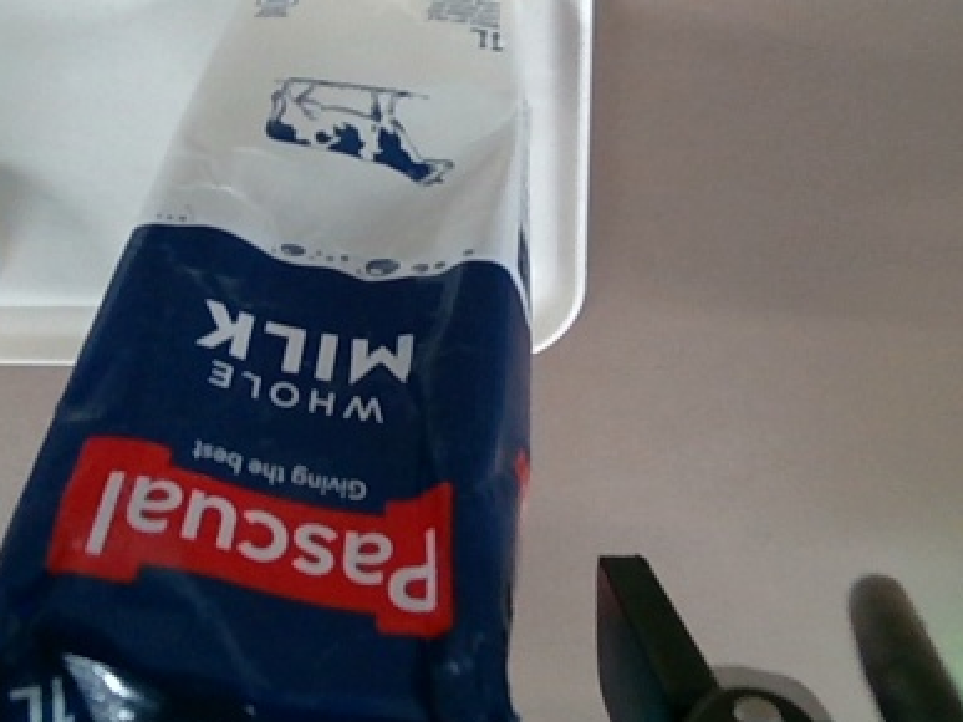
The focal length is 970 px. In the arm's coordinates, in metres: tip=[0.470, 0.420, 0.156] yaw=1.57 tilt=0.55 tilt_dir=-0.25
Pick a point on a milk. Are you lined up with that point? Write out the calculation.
Milk: at (297, 466)
Where the gripper would land: (411, 108)
Error right in the image ≈ 0.000 m
Error up in the image ≈ 0.036 m (measured in the arm's xy plane; from this camera angle, the point appears below the landing spot)
Image right, in the arm's axes = (cos(yaw), sin(yaw)) = (cos(1.57), sin(1.57)) = (0.001, 1.000)
Image up, in the arm's axes = (-sin(yaw), cos(yaw)) = (-1.000, 0.001)
Move = error right × image right + error up × image up = 0.000 × (0.001, 1.000) + 0.036 × (-1.000, 0.001) = (-0.036, 0.000) m
New position = tip + move = (0.470, 0.420) + (-0.036, 0.000) = (0.434, 0.420) m
Length of the move = √((-0.036)² + 0.000²) = 0.036 m
Lined up (within 0.02 m)? 0.036 ≥ 0.02, so no
